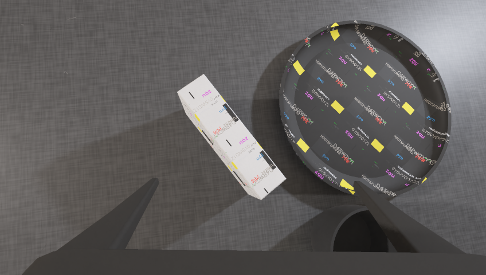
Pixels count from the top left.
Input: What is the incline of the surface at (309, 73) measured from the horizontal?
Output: 0 degrees
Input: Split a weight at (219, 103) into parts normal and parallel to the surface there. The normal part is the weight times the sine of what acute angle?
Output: 90 degrees
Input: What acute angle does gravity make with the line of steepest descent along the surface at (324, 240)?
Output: 1 degree
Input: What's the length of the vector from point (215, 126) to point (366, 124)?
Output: 20.1 cm
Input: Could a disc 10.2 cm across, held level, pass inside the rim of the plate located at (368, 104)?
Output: yes
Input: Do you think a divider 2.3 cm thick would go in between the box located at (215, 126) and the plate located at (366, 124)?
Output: yes
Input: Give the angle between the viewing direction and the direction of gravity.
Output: 12 degrees
